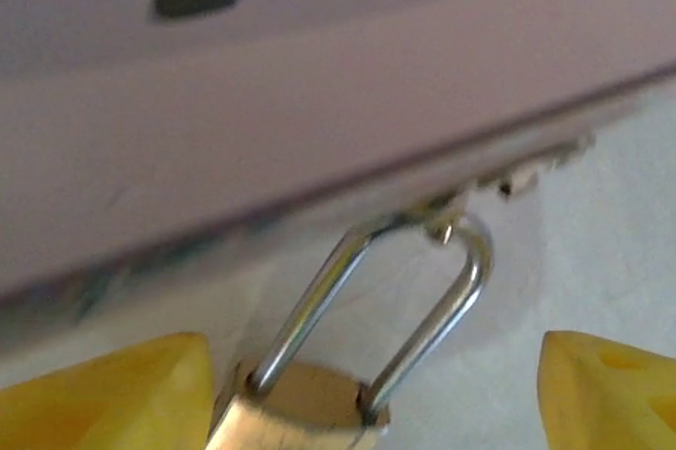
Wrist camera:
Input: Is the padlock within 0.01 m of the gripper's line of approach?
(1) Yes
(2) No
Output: (2)
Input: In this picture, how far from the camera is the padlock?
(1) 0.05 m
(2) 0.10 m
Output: (2)
